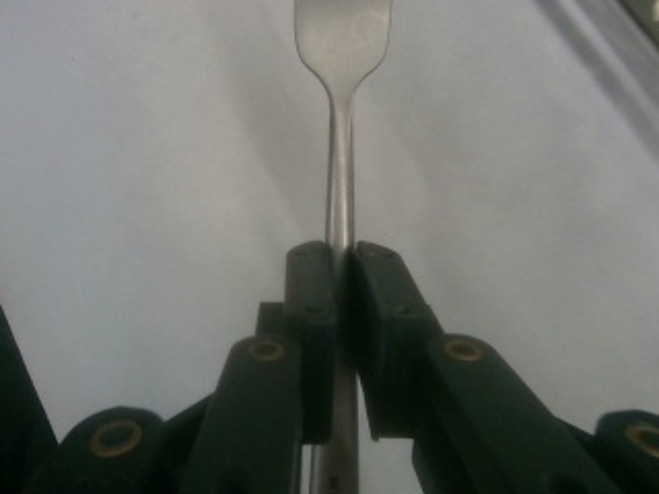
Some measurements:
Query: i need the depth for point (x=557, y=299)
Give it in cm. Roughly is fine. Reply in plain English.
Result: Point (x=557, y=299) has a depth from the camera of 16 centimeters.
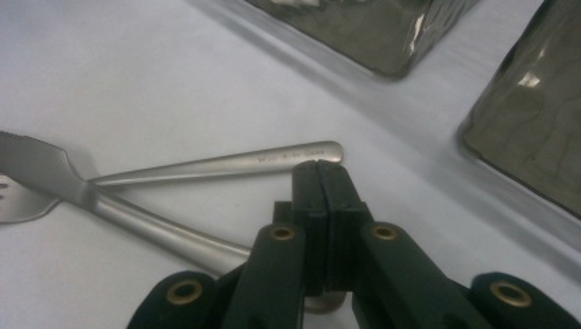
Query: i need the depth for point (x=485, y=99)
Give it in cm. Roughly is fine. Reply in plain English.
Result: Point (x=485, y=99) has a depth from the camera of 11 centimeters.
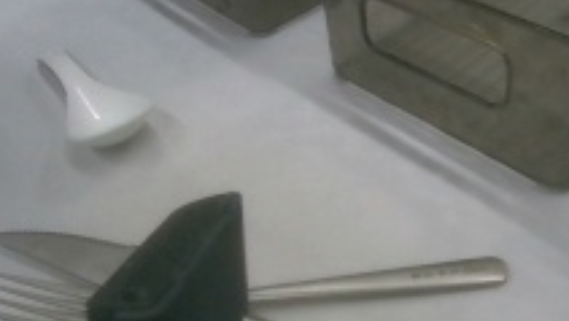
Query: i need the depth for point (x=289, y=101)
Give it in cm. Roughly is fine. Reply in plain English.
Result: Point (x=289, y=101) has a depth from the camera of 32 centimeters.
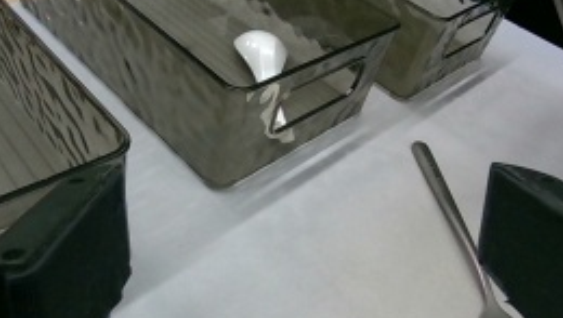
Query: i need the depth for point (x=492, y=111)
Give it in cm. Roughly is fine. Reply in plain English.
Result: Point (x=492, y=111) has a depth from the camera of 41 centimeters.
